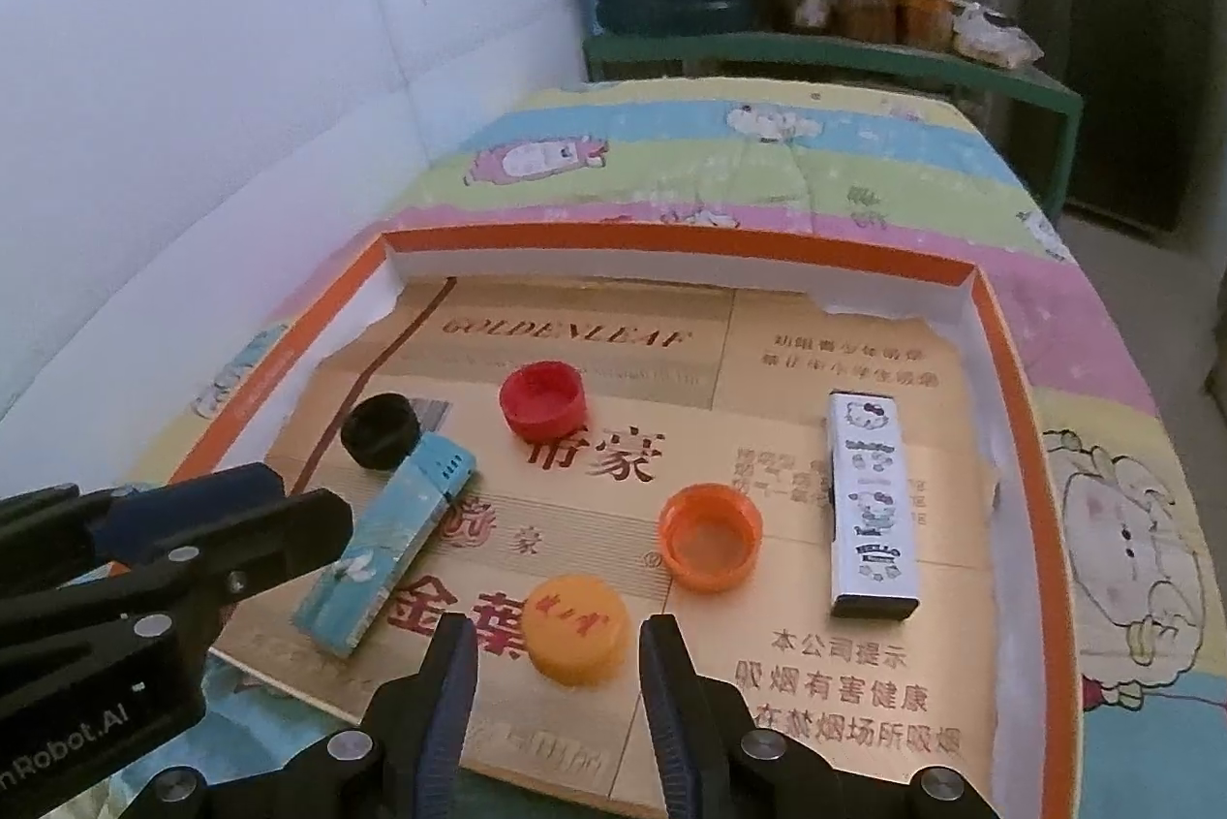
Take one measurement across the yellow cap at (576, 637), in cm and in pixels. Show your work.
True span ≈ 3.1 cm
Endpoints: (576, 574), (576, 687)
Apparent span = 687 - 574 = 113 px
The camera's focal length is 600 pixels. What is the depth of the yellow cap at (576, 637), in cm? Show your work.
Depth = focal length * true span / apparent span = 600 * 3.1 / 113 = 16.5 cm
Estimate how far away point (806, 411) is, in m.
0.202
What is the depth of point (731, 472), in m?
0.189
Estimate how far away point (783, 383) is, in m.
0.213
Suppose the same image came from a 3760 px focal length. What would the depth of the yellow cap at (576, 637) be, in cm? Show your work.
Depth = focal length * true span / apparent span = 3760 * 3.1 / 113 = 103.2 cm
